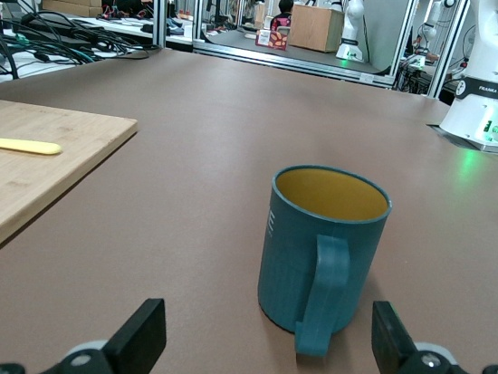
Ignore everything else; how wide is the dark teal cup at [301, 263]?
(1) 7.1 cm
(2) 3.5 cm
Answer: (1) 7.1 cm
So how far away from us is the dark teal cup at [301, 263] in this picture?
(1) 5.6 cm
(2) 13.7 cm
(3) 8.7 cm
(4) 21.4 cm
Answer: (4) 21.4 cm
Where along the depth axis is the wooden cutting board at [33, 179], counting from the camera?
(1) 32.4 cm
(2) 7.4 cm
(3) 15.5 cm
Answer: (1) 32.4 cm
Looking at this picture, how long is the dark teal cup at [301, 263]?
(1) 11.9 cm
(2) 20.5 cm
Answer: (1) 11.9 cm
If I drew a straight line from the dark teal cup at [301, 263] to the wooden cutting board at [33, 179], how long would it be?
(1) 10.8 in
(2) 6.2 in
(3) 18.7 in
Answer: (1) 10.8 in
